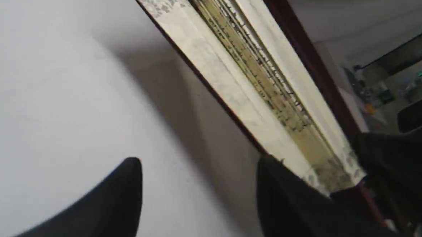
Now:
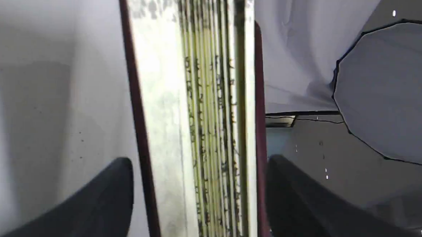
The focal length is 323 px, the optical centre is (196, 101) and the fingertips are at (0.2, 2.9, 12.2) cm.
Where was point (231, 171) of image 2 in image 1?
[263, 61]
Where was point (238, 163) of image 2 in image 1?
[264, 54]
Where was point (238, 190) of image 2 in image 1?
[273, 69]
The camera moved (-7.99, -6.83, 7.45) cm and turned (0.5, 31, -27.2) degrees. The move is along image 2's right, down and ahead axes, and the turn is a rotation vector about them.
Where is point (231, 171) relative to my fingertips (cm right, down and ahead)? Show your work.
Match in image 1: (263, 61)
Lens distortion: small
With the camera's turn undone = (263, 61) rotated by (-0.5, -31, 27.2) degrees = (101, 56)
Shift in x = 101 - 231 = -130 px
Pixels from centre = 101 - 196 = -95 px
Depth = (focal length × move right - pixels from centre × move ahead) / shift = (323 × (-7.99) - (-95) × 7.45) / (-130) = (-2580.77 - (-707.75)) / (-130) = -1873.02 / (-130) = 14.4 cm
Right of the camera = (x - centre x) × depth / focal length = (231 - 196) × 14.4 / 323 = 1.6 cm
Down from the camera = (y - centre y) × depth / focal length = (171 - 101) × 14.4 / 323 = 3.1 cm
From the fingertips = (right, down, depth) - fingertips = (1.6, 3.1, 14.4) - (0.2, 2.9, 12.2) = (1.4, 0.2, 2.2) cm
Between the fingers? no
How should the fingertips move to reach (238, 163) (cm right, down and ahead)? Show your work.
Match in image 1: (264, 54)
Lens distortion: small
With the camera's turn undone = (264, 54) rotated by (-0.5, -31, 27.2) degrees = (105, 51)
Shift in x = 105 - 238 = -133 px
Pixels from centre = 105 - 196 = -91 px
Depth = (focal length × move right - pixels from centre × move ahead) / shift = (323 × (-7.99) - (-91) × 7.45) / (-133) = (-2580.77 - (-677.95)) / (-133) = -1902.82 / (-133) = 14.3 cm
Right of the camera = (x - centre x) × depth / focal length = (238 - 196) × 14.3 / 323 = 1.9 cm
Down from the camera = (y - centre y) × depth / focal length = (163 - 101) × 14.3 / 323 = 2.7 cm
From the fingertips = (right, down, depth) - fingertips = (1.9, 2.7, 14.3) - (0.2, 2.9, 12.2) = (1.7, -0.2, 2.1) cm
Between the fingers? no
